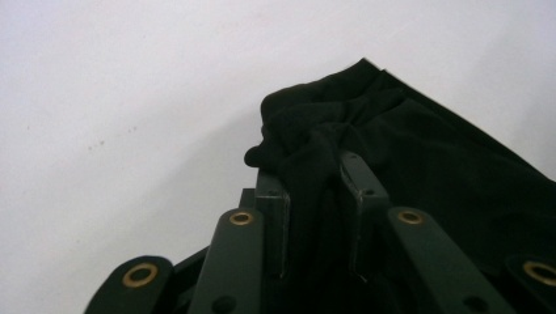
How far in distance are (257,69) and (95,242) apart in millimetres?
135

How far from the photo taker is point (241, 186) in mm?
146

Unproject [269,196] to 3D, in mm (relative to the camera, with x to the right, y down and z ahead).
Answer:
(-2, 11, 81)

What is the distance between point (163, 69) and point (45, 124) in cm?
7.3

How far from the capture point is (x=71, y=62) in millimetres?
182

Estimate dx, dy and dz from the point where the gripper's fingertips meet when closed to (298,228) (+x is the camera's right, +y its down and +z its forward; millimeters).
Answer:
(-3, 14, -27)

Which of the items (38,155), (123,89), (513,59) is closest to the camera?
(38,155)

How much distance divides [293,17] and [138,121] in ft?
0.469

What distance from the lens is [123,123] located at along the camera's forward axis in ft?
0.527

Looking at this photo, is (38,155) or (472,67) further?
(472,67)

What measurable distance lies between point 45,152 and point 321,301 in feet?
0.512

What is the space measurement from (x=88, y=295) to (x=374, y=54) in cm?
22.0

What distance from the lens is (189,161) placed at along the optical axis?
5.97 inches

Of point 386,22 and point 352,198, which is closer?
point 352,198

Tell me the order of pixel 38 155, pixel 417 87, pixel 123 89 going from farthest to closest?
pixel 417 87 > pixel 123 89 > pixel 38 155

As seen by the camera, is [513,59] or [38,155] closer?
[38,155]

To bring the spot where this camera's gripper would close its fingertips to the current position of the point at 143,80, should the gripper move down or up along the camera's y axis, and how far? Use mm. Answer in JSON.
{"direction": "up", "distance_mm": 56}

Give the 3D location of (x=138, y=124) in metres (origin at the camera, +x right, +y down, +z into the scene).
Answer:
(-0.079, -0.018, 0.161)

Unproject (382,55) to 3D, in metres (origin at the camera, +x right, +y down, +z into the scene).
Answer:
(0.077, -0.075, 0.209)

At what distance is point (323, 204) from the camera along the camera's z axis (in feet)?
0.298

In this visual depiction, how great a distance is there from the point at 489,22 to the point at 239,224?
290mm

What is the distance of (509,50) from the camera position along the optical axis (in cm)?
22.4

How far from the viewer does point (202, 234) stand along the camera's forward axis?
0.132 meters

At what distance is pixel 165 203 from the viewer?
13.9cm

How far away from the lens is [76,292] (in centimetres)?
11.6

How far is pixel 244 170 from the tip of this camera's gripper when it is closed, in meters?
0.047

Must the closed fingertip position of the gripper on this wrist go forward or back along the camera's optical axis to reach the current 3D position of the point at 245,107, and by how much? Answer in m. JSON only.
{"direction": "forward", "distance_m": 0.060}
